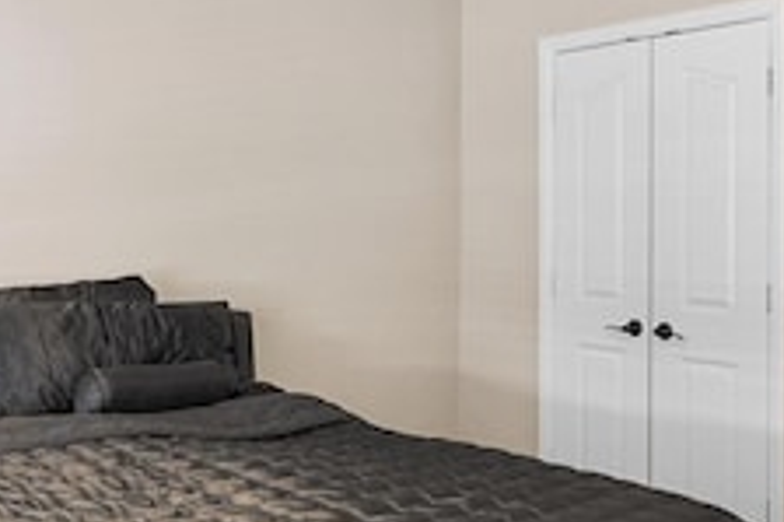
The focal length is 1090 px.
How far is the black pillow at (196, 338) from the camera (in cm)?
346.5
